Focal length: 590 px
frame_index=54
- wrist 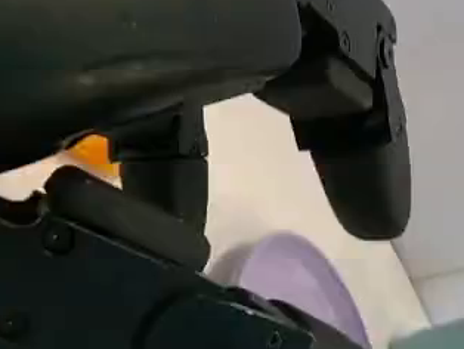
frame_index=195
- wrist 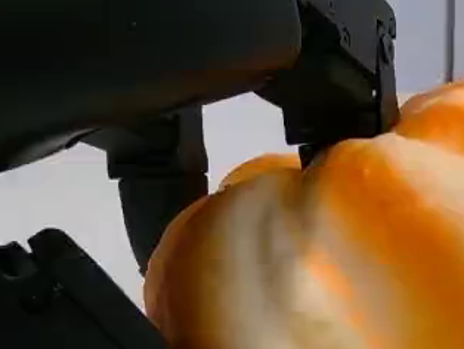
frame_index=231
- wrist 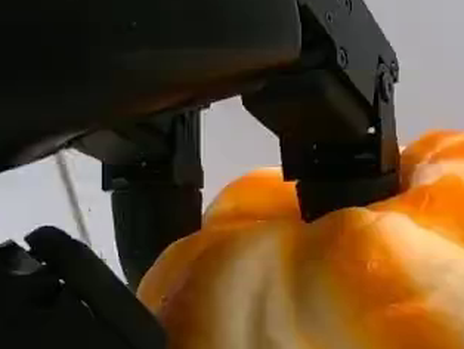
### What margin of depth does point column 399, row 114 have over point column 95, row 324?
0.330 meters

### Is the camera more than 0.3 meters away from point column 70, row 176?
yep

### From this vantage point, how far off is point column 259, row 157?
0.445 meters

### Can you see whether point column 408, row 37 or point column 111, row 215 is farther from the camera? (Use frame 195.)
point column 408, row 37

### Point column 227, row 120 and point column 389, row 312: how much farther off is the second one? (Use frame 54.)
0.139 meters

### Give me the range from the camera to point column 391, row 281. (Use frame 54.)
0.606 meters

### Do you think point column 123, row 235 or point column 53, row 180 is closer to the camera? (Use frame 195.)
point column 123, row 235

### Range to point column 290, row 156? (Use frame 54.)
0.507 meters

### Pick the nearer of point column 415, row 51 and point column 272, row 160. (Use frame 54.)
point column 272, row 160

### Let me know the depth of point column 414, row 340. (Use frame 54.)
0.523 meters

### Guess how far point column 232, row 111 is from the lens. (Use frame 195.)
0.483 meters

